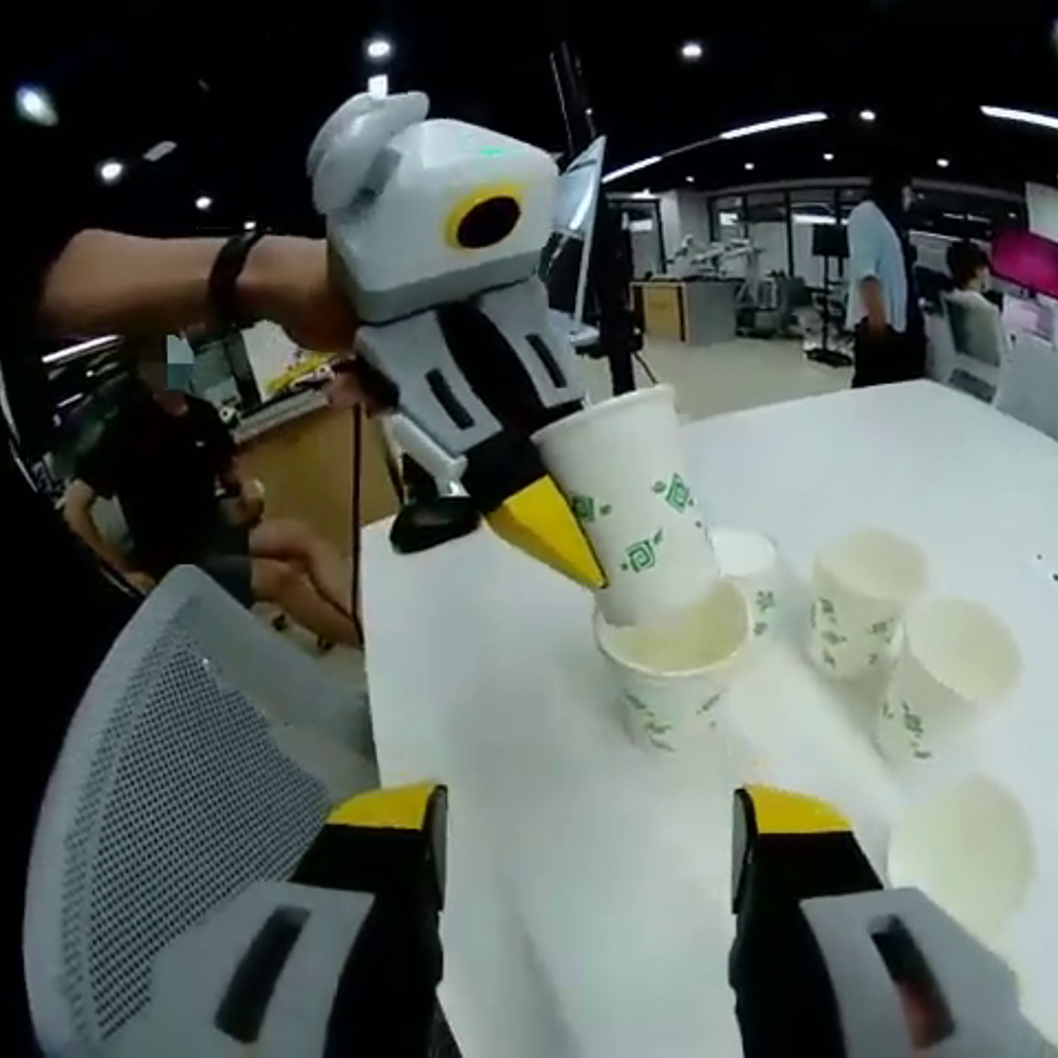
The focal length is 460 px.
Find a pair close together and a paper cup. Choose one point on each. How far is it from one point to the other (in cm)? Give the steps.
Pair close together: at (862, 600), depth: about 21.6 cm
Paper cup: at (635, 503), depth: about 16.0 cm
Difference across the image: about 13.7 cm
Depth difference = 21.6 - 16.0 = 5.6 cm
Distance = sqrt(difference across the image^2 + depth difference^2) = sqrt(13.7^2 + 5.6^2) = 14.8 cm
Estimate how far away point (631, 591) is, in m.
0.17
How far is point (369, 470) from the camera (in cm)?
164.1
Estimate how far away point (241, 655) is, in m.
0.23
